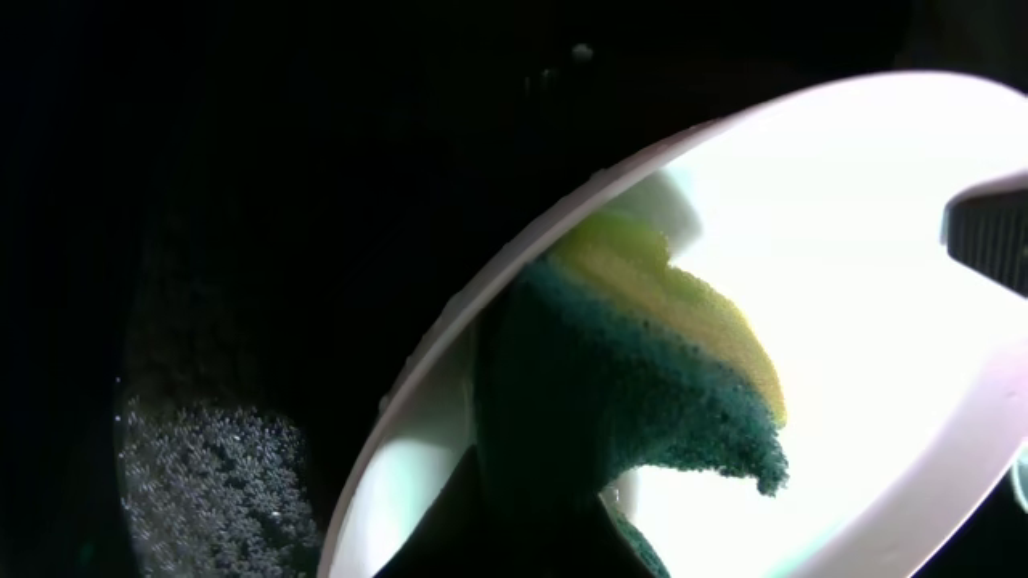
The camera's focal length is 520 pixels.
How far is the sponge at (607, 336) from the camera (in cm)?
7.9
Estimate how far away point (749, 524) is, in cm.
14.9
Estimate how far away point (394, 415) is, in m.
0.09
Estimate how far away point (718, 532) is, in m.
0.15
